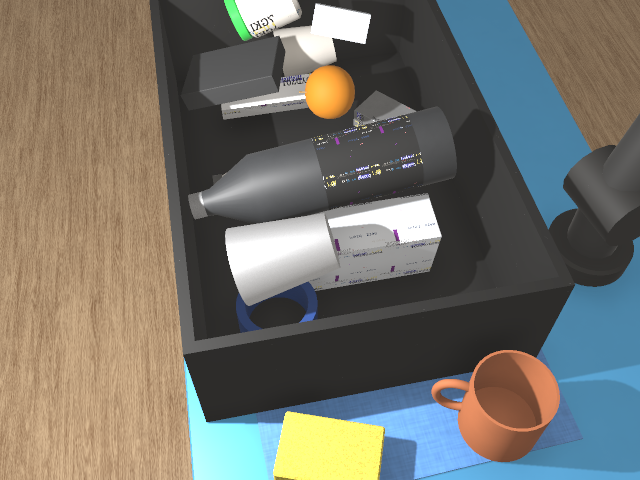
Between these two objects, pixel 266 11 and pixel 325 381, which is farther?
pixel 266 11

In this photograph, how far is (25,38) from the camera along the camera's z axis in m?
2.194

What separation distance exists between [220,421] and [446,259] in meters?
0.361

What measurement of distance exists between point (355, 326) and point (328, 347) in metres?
0.044

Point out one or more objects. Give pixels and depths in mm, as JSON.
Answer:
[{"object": "bottle", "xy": [334, 170], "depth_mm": 800}, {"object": "cup", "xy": [280, 255], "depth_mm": 763}]

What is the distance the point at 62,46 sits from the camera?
2.171m

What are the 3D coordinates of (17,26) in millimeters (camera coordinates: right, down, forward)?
(-953, -673, 2229)

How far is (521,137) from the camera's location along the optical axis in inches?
42.69

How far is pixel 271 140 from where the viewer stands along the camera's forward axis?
1075 millimetres

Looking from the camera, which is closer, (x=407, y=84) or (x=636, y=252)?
(x=636, y=252)

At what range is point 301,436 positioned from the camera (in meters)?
0.763

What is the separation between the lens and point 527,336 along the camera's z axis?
0.801 m

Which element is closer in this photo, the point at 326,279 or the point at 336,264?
the point at 336,264

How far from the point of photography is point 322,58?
40.92 inches

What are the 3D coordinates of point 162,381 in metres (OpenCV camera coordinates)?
(-0.337, 0.303, 1.513)

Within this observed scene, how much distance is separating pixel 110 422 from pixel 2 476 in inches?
8.79

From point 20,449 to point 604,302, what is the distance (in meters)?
1.151

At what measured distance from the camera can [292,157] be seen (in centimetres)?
80.5
